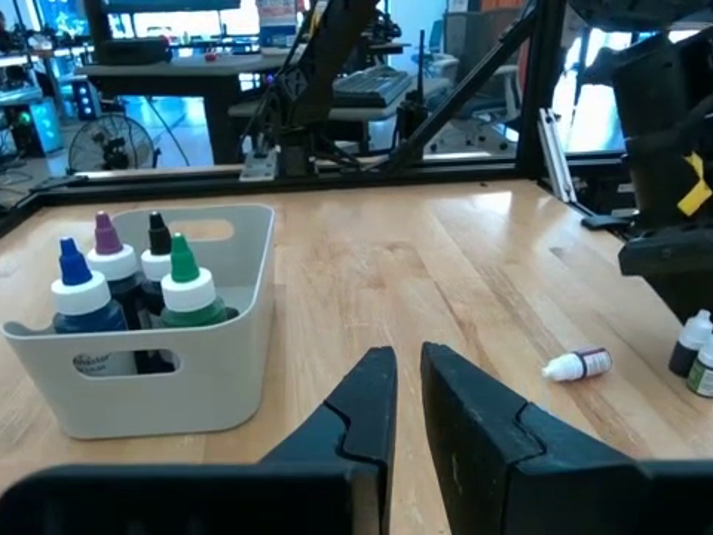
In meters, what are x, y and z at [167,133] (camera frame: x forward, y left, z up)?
(3.309, 1.302, 0.922)

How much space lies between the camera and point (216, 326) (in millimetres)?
251

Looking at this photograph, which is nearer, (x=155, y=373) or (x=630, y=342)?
(x=155, y=373)

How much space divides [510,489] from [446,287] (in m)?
0.40

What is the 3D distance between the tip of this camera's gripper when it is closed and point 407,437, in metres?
0.20

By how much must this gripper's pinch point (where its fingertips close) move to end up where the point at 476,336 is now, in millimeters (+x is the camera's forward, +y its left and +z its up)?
(269, -83, -34)

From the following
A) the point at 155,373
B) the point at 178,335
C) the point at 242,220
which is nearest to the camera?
the point at 178,335

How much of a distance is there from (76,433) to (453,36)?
3749 millimetres

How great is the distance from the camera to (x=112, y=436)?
288 mm

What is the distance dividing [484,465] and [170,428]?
10.46 inches

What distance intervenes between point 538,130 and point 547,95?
4.8 centimetres

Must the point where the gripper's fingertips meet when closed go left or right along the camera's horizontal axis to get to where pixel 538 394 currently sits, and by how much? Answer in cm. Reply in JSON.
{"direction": "right", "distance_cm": 11.0}

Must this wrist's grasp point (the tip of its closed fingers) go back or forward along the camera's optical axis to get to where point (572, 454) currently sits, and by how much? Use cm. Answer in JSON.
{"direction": "back", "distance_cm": 5.0}

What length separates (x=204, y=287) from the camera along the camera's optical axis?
0.847 ft

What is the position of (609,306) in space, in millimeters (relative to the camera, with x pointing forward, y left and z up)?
(411, -218, -34)

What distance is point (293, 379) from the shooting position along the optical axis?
0.34m

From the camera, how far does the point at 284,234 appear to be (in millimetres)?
577

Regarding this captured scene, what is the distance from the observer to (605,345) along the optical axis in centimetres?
36.2

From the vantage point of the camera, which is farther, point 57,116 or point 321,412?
point 57,116

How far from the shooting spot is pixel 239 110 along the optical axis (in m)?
1.02

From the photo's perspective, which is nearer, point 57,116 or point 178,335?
point 178,335

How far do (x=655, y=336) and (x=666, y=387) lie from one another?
62 millimetres

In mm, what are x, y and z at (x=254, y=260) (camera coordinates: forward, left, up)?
(433, 91, 6)

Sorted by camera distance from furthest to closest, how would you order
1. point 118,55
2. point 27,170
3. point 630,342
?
point 27,170
point 118,55
point 630,342

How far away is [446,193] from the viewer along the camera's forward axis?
2.276 ft

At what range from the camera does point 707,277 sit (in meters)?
0.31

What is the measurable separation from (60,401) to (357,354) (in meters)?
0.19
